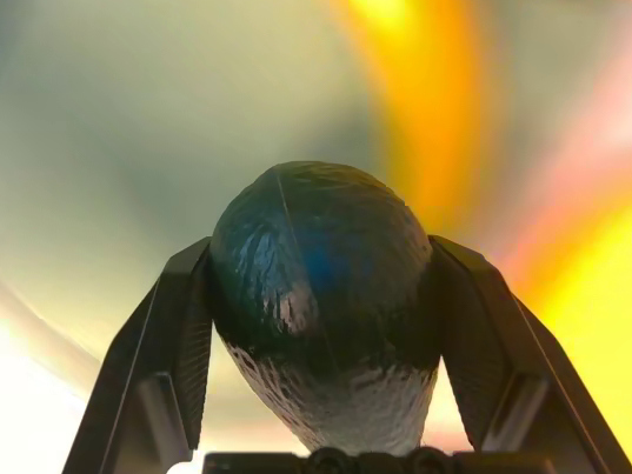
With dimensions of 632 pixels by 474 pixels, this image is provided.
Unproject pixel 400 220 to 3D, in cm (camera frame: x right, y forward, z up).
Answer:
(1.9, 10.7, 0.4)

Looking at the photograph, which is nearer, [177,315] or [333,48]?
[177,315]

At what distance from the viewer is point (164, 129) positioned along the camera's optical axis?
0.547ft

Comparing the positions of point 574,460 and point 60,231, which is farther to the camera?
point 60,231

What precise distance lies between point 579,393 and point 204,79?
0.483 feet

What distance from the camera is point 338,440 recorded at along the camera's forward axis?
0.359 feet

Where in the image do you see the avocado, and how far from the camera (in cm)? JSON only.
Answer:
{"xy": [320, 295], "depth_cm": 9.3}

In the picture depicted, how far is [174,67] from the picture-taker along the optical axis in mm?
163

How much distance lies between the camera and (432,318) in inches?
4.24

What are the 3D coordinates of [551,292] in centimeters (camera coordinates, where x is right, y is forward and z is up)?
(10.5, 21.3, -2.5)

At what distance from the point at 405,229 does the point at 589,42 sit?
14.3cm

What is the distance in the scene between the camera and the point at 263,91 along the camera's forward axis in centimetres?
17.1

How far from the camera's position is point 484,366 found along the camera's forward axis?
0.09 meters

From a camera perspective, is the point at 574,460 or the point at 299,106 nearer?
the point at 574,460

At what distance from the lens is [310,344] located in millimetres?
95

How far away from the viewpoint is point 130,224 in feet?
0.56

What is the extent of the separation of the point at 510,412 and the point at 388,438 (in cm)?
3.7

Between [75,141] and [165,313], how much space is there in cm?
10.4
